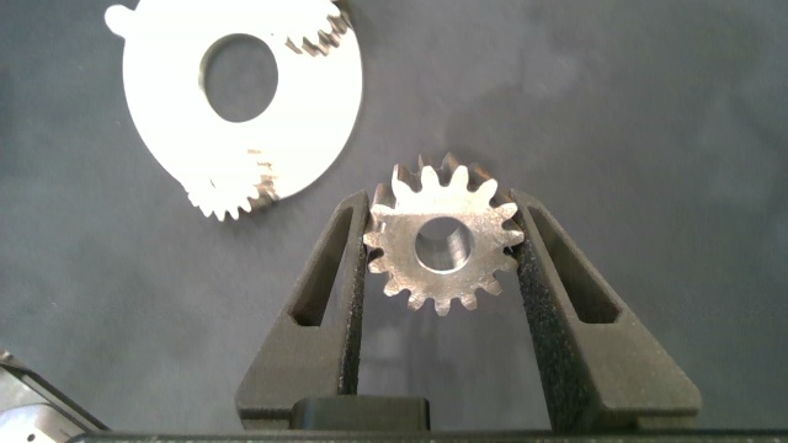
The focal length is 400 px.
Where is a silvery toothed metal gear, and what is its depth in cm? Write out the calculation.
Position in the image: (441, 265)
Edges: (371, 216), (503, 250)
Size in the image = sqrt((503 - 371)^2 + (250 - 216)^2) = 136 px
Physical size: about 3.5 cm
Depth = focal length * physical size / size in the image = 400 * 3.5 / 136 = 10.3 cm
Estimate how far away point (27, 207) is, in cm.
25.8
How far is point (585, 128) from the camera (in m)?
0.209
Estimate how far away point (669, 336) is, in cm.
21.8
